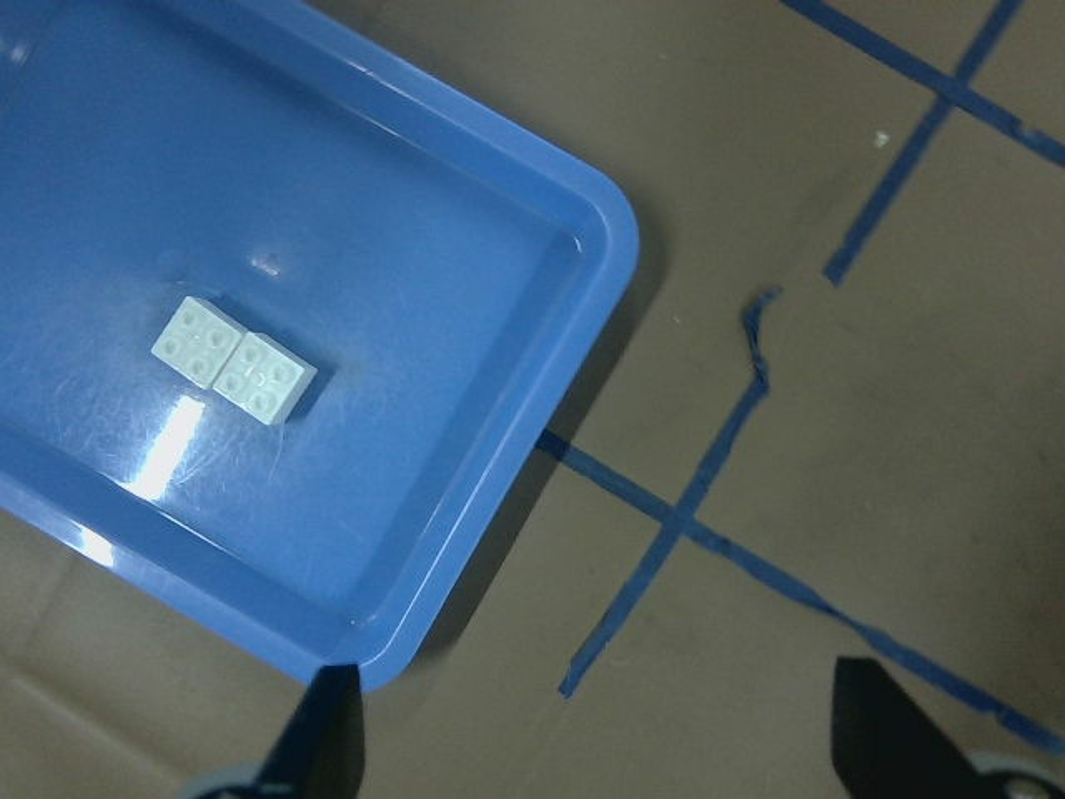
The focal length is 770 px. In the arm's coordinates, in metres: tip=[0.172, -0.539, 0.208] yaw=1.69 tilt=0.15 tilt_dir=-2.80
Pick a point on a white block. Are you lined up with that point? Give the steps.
White block: pixel (197, 340)
Spot straight below the gripper: (578, 535)
Offset right in the image ≈ -0.174 m
Offset up in the image ≈ 0.096 m
Image right, in the arm's axes = (cos(yaw), sin(yaw)) = (cos(1.69), sin(1.69)) = (-0.119, 0.993)
Image up, in the arm's axes = (-sin(yaw), cos(yaw)) = (-0.993, -0.119)
Move = offset right × image right + offset up × image up = -0.174 × (-0.119, 0.993) + 0.096 × (-0.993, -0.119) = (-0.075, -0.184) m
Goal = tip + move = (0.172, -0.539) + (-0.075, -0.184) = (0.097, -0.723) m
Distance to move = √((-0.075)² + (-0.184)²) = 0.199 m
Lined up (within 0.02 m)? 0.199 ≥ 0.02, so no
